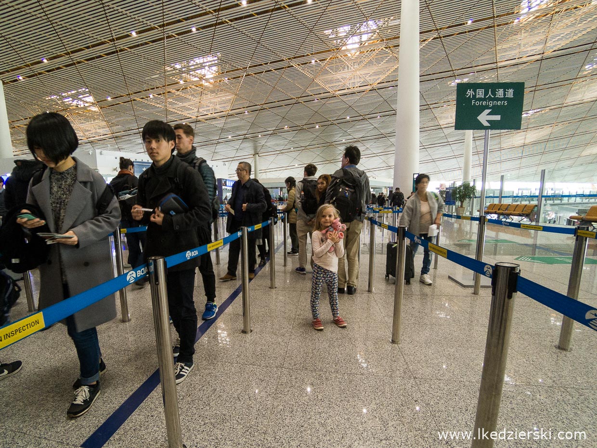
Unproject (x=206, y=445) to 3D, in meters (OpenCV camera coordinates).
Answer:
(-0.53, 1.27, 1.58)

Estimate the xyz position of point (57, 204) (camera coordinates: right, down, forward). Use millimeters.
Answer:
(-1513, -125, 1715)

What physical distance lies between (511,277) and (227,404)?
187 cm

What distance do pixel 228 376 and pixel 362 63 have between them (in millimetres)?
22676

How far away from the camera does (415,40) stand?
11.2 meters

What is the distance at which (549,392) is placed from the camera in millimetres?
1976

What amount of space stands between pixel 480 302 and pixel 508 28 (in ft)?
71.5

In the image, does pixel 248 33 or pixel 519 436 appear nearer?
pixel 519 436

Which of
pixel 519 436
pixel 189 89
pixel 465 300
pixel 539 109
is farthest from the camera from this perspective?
pixel 539 109

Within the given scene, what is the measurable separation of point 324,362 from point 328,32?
18615mm

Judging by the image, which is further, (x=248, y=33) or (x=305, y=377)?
(x=248, y=33)

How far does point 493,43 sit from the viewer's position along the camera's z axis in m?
18.3

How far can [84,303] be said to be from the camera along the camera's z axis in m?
1.14

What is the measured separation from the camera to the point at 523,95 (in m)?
4.15

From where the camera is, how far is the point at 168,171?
2.03m

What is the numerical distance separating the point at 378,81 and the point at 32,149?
2463 cm

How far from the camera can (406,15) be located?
438 inches

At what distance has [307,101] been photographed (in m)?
24.9

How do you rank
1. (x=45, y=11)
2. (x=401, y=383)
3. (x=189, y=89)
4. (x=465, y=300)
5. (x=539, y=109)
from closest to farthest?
(x=401, y=383)
(x=465, y=300)
(x=45, y=11)
(x=189, y=89)
(x=539, y=109)

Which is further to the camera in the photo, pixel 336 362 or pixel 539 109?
pixel 539 109

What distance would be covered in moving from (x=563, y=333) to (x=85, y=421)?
3932 millimetres

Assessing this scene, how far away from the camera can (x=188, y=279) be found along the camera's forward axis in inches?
84.8

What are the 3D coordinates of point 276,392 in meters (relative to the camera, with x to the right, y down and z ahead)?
(-0.16, 1.22, 1.98)
